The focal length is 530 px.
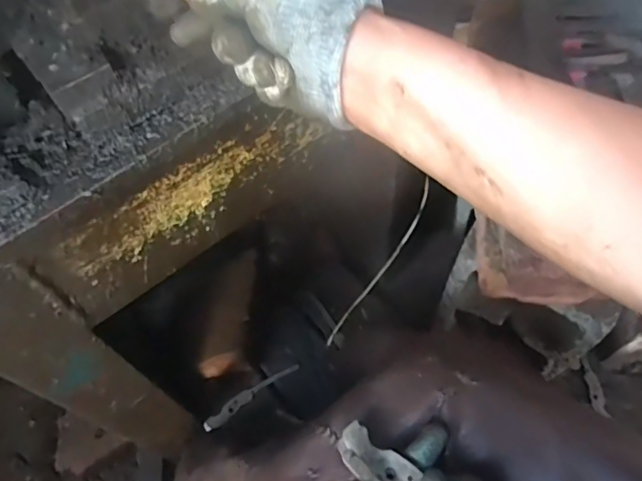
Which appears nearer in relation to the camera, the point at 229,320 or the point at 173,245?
the point at 173,245

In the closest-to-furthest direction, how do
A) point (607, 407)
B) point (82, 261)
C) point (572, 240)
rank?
point (572, 240), point (82, 261), point (607, 407)

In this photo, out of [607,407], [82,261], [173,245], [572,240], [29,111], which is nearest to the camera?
[572,240]

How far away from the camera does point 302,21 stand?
26.6cm

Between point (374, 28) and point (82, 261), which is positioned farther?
point (82, 261)

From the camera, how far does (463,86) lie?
25.4 centimetres

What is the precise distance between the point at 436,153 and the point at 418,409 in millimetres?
229

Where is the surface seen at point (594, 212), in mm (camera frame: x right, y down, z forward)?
(124, -13, 238)

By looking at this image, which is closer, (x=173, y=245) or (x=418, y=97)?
(x=418, y=97)

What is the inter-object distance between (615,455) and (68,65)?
1.540 feet

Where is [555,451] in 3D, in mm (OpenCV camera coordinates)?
(174, 156, 388)

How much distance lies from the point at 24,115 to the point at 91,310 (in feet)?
0.603

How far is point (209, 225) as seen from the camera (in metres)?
0.512

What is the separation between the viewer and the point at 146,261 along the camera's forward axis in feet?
1.595

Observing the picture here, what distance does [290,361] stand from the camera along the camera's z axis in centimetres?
89.0

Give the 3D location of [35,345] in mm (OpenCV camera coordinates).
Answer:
(-254, 94, 468)

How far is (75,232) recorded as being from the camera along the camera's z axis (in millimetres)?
407

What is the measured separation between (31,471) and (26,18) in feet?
2.738

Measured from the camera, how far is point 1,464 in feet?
2.874

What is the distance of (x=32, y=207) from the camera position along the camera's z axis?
350mm

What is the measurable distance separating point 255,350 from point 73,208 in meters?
0.597

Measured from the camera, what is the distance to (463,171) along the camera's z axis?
0.272m

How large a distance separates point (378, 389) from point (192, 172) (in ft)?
0.787
